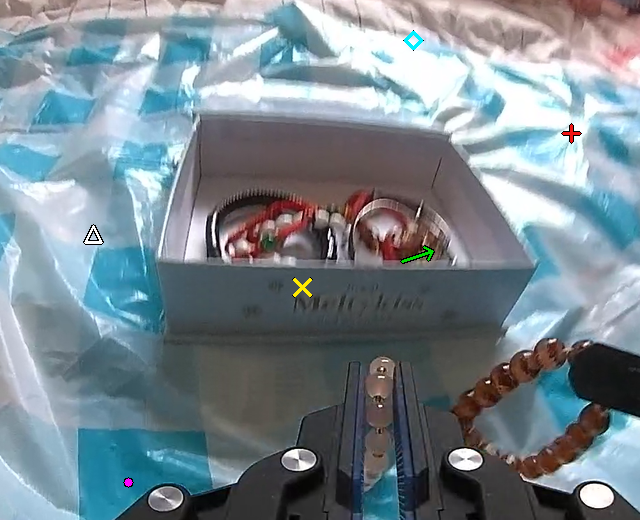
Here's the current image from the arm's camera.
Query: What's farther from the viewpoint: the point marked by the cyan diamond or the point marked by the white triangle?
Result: point marked by the cyan diamond
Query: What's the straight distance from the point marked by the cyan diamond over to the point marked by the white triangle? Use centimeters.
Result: 49.1
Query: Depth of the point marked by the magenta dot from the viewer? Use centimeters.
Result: 14.1
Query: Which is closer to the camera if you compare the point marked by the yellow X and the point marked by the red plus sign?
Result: point marked by the yellow X
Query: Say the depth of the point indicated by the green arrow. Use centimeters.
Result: 24.3
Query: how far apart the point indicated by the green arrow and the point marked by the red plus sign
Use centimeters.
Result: 24.1
